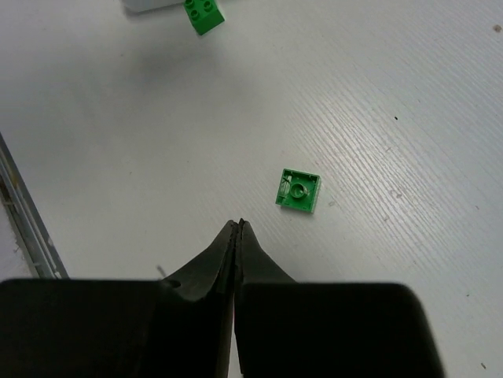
Question: If this photo were flipped left to right, would the green rectangular three-stud plastic brick @ [205, 16] appear to the left or right of the small green square brick @ [299, 187]?
(1) left
(2) right
Answer: 2

Question: After turning the printed photo 180 degrees, which side of the small green square brick @ [299, 187] is the green rectangular three-stud plastic brick @ [205, 16] on, left or right?
(1) right
(2) left
Answer: 1

